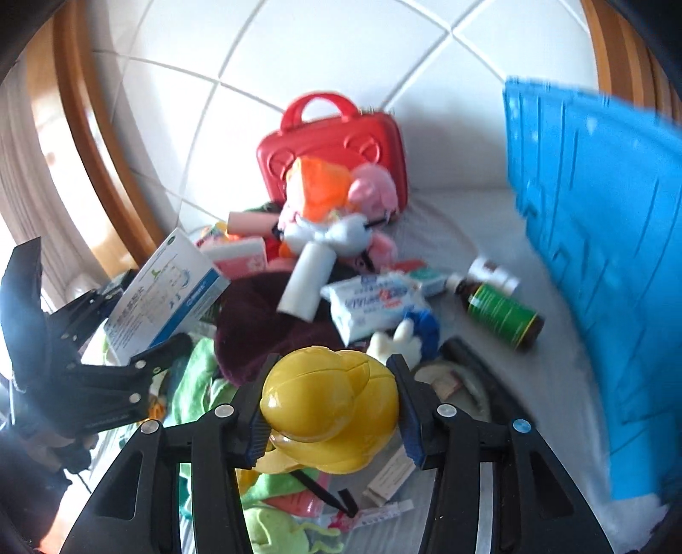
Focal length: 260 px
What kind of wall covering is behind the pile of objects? White tiles or panels set diagonally
How far back from the yellow plastic snowball-maker toy seen at 330,405 is the white tube seen at 305,281 along the optical axis? Answer in metres. A rough figure will do. 0.24 m
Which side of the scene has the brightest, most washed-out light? The left side is the brightest and most washed out.
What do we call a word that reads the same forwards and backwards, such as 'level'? A word that reads the same in both directions is called a palindrome.
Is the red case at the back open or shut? Shut
